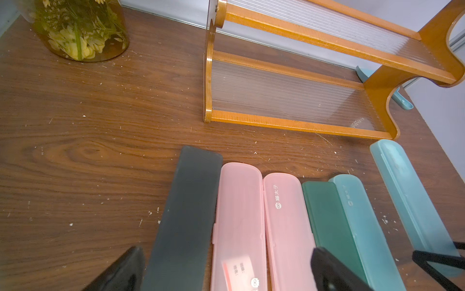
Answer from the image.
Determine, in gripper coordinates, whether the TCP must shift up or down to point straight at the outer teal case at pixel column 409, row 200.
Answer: Down.
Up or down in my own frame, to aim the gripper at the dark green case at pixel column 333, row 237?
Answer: Down.
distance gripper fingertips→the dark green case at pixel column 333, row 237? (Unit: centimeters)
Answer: 25 cm.
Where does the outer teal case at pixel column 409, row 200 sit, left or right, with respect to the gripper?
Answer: Right.
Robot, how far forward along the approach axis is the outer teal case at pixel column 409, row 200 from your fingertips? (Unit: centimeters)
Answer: 15 cm.
